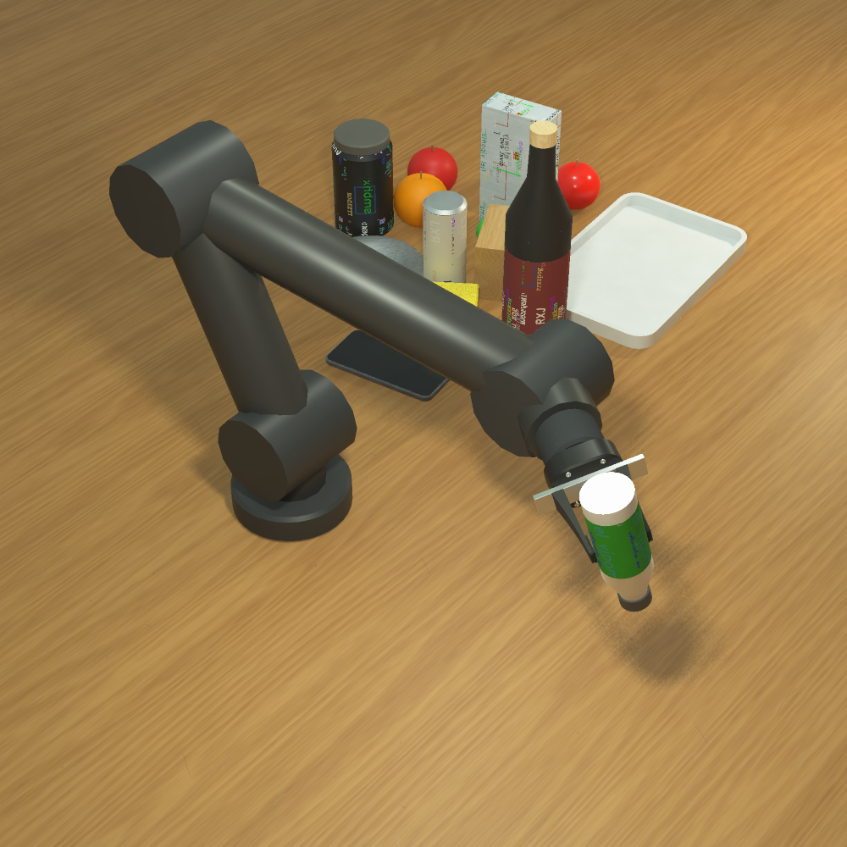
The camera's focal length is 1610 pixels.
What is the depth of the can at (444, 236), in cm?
191.0
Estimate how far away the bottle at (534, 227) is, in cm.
180.5
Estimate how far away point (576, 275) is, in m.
2.057
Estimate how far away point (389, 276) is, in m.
1.553
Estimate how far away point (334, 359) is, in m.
1.918
